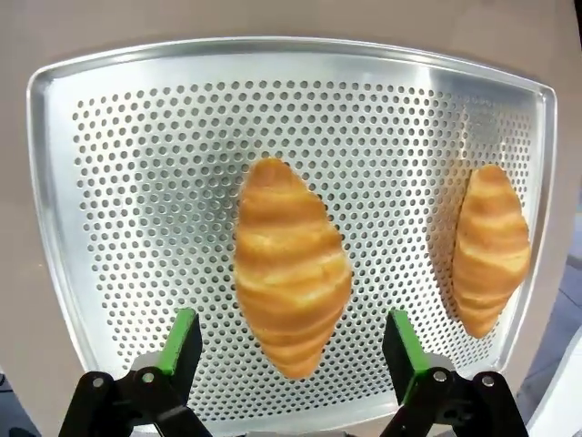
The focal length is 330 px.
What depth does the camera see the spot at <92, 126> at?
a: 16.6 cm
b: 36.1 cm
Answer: a: 16.6 cm
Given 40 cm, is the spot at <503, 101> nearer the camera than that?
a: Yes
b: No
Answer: a: Yes
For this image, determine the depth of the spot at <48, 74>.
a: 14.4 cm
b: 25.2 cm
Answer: a: 14.4 cm
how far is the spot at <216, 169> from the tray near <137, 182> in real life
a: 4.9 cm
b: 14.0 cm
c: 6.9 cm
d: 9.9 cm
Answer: a: 4.9 cm
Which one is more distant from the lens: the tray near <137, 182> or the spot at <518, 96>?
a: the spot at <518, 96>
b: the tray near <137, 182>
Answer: a: the spot at <518, 96>
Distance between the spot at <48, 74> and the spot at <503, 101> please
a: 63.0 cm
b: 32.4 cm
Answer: b: 32.4 cm
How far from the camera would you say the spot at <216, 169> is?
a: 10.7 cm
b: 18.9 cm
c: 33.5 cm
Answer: b: 18.9 cm
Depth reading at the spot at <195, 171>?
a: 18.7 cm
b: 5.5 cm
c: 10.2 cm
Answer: a: 18.7 cm
